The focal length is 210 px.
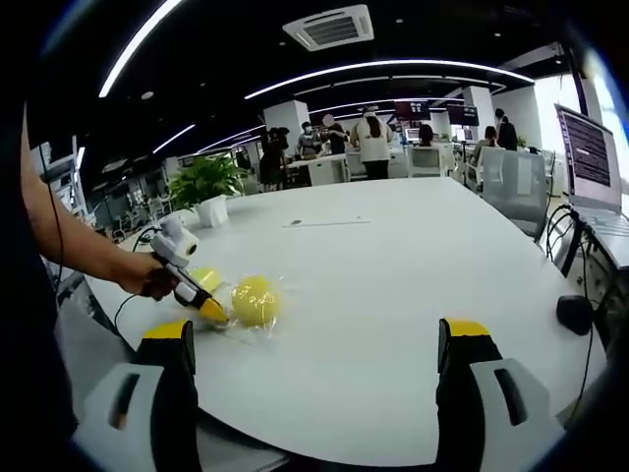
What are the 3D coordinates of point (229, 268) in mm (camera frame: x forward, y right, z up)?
(488, -221, -92)

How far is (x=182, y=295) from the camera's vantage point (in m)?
0.26

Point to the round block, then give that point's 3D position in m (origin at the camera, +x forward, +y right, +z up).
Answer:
[255, 300], at (0.301, -0.096, -0.106)

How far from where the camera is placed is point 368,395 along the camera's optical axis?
0.17m

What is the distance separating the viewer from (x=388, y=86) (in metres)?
4.54

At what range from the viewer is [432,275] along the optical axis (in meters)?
0.32

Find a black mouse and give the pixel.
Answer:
(573, 317)

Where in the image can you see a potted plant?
(206,183)

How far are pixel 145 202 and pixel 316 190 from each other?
5983mm

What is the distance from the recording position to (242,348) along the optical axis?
0.26 metres

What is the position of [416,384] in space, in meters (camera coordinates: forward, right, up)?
(0.163, 0.111, -0.169)

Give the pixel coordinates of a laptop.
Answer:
(590, 147)

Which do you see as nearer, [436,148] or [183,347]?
[183,347]

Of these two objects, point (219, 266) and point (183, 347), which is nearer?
point (183, 347)

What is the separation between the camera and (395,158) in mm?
2738

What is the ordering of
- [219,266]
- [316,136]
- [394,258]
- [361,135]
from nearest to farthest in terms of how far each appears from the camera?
[394,258]
[219,266]
[361,135]
[316,136]

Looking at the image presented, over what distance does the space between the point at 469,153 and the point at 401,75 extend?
8.970 feet

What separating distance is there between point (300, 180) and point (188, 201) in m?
3.42

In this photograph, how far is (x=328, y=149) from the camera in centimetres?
407.5

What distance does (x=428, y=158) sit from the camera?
211.1cm

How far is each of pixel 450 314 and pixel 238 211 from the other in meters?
1.01
